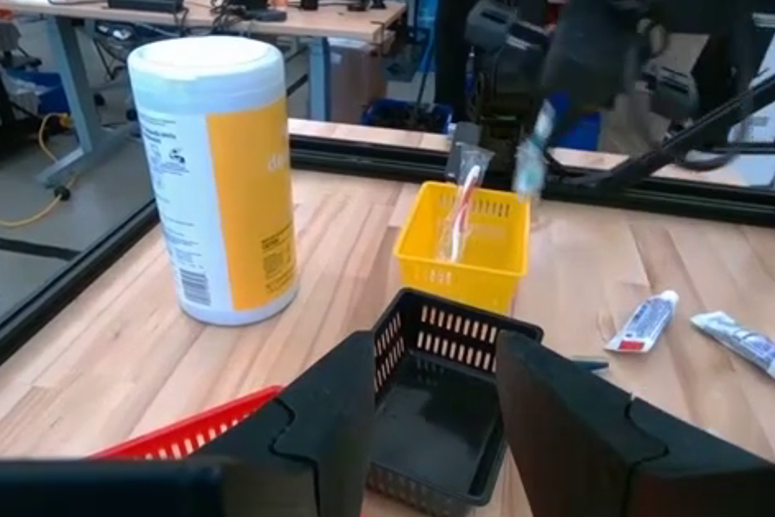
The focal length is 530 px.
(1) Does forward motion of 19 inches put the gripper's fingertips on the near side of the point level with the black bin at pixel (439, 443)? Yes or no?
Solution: No
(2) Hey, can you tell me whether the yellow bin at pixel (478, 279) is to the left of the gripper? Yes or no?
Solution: No
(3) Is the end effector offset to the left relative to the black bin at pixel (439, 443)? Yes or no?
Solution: Yes
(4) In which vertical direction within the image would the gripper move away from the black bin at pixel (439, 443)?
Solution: Up
